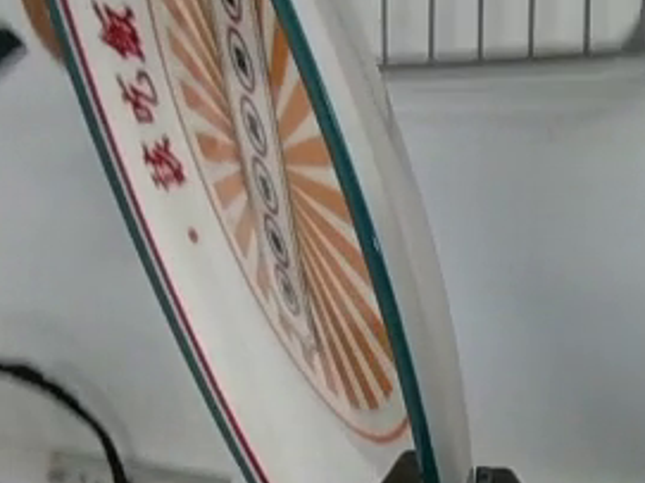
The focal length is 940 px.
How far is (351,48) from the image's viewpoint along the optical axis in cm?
11.8

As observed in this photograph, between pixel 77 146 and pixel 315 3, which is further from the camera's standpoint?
pixel 77 146

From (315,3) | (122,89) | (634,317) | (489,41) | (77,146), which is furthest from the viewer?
(77,146)

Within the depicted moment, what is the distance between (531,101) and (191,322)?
295 mm

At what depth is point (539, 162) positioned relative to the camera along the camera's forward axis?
48.7 cm

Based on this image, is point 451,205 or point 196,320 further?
point 451,205

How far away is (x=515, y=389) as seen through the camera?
499mm

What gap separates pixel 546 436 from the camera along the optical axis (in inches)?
19.21

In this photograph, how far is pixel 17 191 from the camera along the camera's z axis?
2.581 ft

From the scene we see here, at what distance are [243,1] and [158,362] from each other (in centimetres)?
54.0

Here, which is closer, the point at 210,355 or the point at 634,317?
the point at 210,355

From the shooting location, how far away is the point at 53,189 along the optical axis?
756 millimetres

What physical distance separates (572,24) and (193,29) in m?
0.317

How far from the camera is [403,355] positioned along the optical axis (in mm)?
118

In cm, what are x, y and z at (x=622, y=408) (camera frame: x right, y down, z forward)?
(15.3, 8.5, 46.0)

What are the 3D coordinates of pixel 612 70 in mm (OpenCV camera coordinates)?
(144, -85, 460)

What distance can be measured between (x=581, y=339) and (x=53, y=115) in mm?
456

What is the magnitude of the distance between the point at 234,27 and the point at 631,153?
31.6 cm

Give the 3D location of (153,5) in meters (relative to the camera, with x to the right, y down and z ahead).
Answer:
(-0.034, -0.048, 0.208)

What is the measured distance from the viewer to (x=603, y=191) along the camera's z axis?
1.521ft

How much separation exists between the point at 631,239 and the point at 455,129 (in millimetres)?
120

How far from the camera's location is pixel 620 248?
18.04 inches

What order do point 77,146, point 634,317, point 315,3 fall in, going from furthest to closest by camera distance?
point 77,146 → point 634,317 → point 315,3
